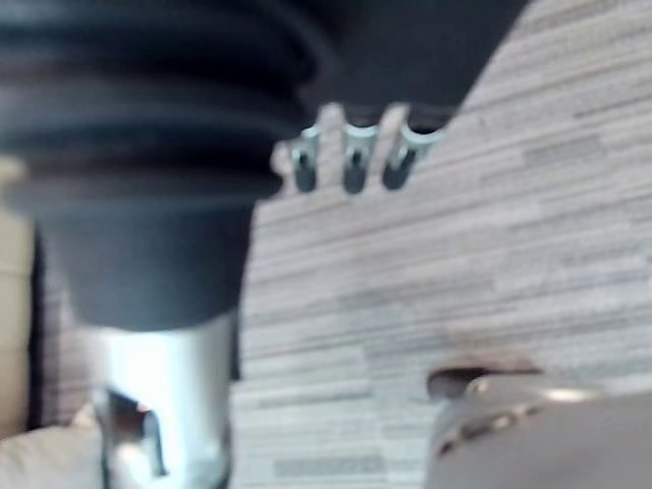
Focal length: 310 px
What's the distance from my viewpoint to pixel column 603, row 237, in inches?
18.6 in
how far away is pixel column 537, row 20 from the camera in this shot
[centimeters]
54.3 cm
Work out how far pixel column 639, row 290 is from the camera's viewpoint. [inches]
17.8 in
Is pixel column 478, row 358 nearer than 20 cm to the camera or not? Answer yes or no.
no
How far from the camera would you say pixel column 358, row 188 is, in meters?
0.181 m
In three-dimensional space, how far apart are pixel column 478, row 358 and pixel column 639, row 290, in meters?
0.252 m
